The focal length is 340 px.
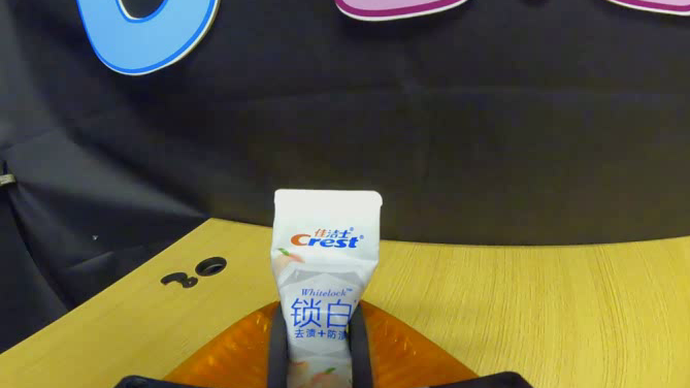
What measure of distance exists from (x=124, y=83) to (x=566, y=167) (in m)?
0.595

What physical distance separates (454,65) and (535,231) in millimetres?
264

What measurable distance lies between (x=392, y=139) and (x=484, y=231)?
189mm

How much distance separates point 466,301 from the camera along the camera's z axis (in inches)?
13.85

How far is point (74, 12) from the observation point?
0.293 m

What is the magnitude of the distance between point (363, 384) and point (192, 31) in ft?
1.250

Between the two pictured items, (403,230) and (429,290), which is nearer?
(429,290)

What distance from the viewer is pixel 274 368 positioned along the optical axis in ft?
0.298

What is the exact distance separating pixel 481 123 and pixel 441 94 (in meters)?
0.051

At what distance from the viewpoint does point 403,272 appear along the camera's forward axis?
42.5 cm

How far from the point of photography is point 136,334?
0.339 metres

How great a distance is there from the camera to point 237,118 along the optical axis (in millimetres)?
388

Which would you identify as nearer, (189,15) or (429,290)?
(189,15)

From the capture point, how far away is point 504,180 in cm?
33.7

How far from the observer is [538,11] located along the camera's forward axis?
20.1 cm

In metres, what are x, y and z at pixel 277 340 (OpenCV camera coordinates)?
(-0.023, 0.062, 0.110)

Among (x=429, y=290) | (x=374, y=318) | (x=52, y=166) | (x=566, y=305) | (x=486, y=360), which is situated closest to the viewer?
(x=374, y=318)

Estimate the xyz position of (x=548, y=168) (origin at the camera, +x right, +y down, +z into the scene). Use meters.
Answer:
(0.221, -0.024, 0.309)

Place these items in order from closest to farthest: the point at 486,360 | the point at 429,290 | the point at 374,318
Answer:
the point at 374,318 < the point at 486,360 < the point at 429,290

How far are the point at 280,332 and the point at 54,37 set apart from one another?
61.0 cm

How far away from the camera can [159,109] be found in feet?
1.350

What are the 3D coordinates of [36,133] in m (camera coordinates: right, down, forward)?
(-0.635, -0.121, 0.449)

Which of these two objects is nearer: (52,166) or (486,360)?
(486,360)
